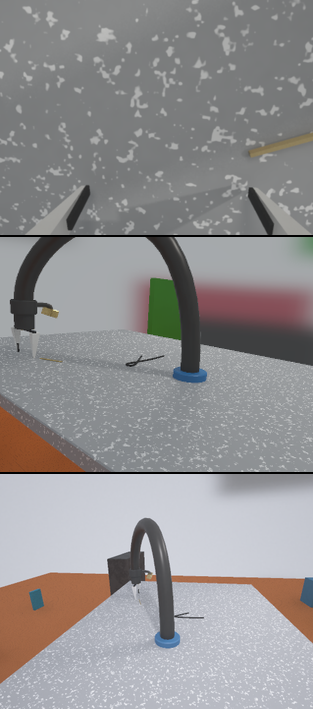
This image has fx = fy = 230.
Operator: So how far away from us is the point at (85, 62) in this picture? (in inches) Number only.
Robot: 4.7
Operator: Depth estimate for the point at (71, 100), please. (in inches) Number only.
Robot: 5.0
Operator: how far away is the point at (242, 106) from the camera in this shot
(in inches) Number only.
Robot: 4.7
